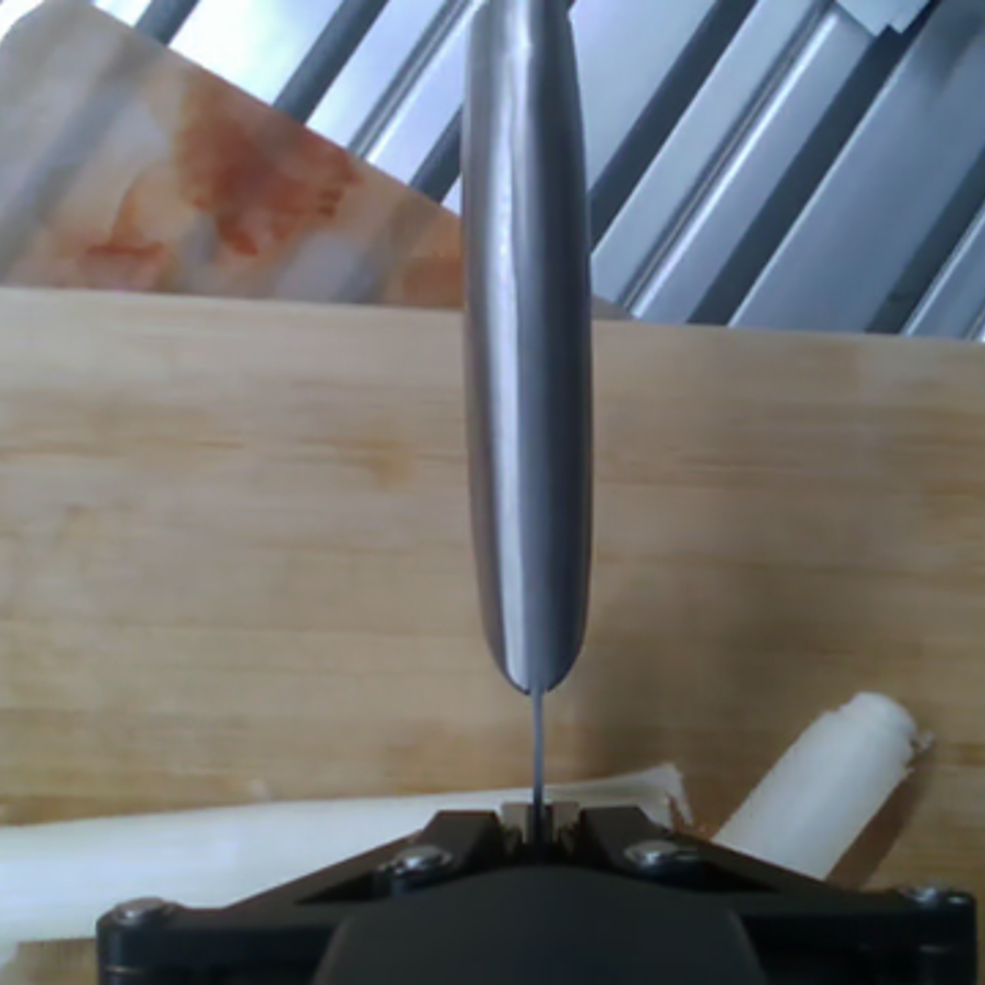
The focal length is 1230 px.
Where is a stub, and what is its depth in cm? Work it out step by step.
Position in the image: (830, 781)
Edge pixels: (787, 753), (874, 828)
Span in pixels = sqrt((874 - 787)^2 + (828 - 753)^2) = 115 px
Physical span ≈ 2.6 cm
Distance = focal length * physical span / span in pixels = 1230 * 2.6 / 115 = 27.8 cm
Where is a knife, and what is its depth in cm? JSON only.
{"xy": [523, 357], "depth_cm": 15.5}
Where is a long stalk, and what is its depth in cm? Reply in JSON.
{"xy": [228, 855], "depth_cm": 27.5}
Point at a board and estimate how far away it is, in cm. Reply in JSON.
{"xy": [91, 548], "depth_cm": 29.1}
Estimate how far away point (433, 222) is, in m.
0.317
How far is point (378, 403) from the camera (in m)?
0.296
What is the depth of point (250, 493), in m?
0.293
